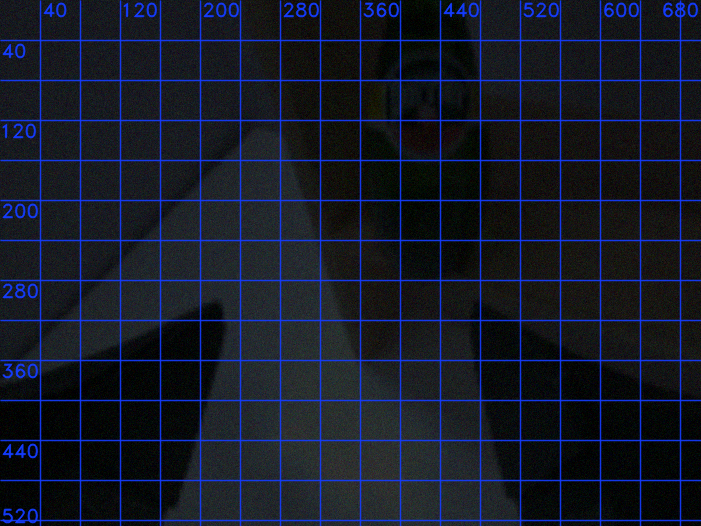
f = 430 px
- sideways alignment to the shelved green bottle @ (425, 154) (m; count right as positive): 0.034
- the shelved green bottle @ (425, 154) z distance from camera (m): 0.191
